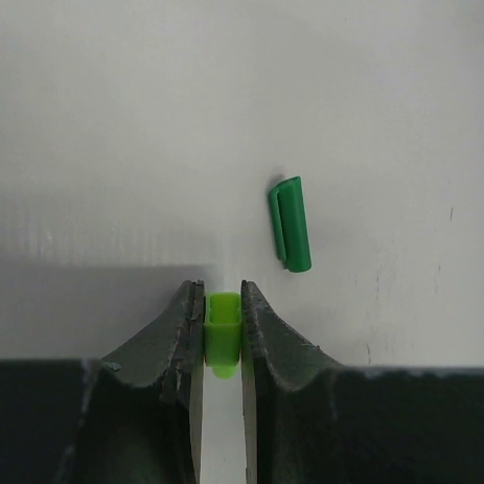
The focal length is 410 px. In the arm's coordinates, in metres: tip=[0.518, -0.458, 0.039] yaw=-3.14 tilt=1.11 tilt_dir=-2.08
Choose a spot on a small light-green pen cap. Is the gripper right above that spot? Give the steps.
Small light-green pen cap: at (223, 336)
Spot straight below the gripper: (205, 287)
Offset right in the image ~ -0.022 m, after correcting for the viewing angle (in raw pixels, the point is right of the landing spot)
Offset up in the image ~ -0.010 m
Image right, in the arm's axes = (cos(yaw), sin(yaw)) = (cos(-3.14), sin(-3.14)) = (-1.000, -0.002)
Image up, in the arm's axes = (-sin(yaw), cos(yaw)) = (0.002, -1.000)
Move = offset right * image right + offset up * image up = -0.022 * (-1.000, -0.002) + (-0.010) * (0.002, -1.000) = (0.022, 0.010) m
New position = tip + move = (0.518, -0.458) + (0.022, 0.010) = (0.540, -0.448) m
Distance to move = sqrt(0.022**2 + 0.010**2) = 0.024 m
Lined up (within 0.02 m)? 0.024 >= 0.02, so no
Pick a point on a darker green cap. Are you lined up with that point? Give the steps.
Darker green cap: at (289, 224)
Spot straight below the gripper: (205, 287)
Offset right in the image ~ 0.038 m
Offset up in the image ~ 0.026 m
Image right, in the arm's axes = (cos(yaw), sin(yaw)) = (cos(-3.14), sin(-3.14)) = (-1.000, -0.002)
Image up, in the arm's axes = (-sin(yaw), cos(yaw)) = (0.002, -1.000)
Move = offset right * image right + offset up * image up = 0.038 * (-1.000, -0.002) + 0.026 * (0.002, -1.000) = (-0.038, -0.026) m
New position = tip + move = (0.518, -0.458) + (-0.038, -0.026) = (0.480, -0.484) m
Distance to move = sqrt((-0.038)**2 + (-0.026)**2) = 0.046 m
Lined up (within 0.02 m)? 0.046 >= 0.02, so no
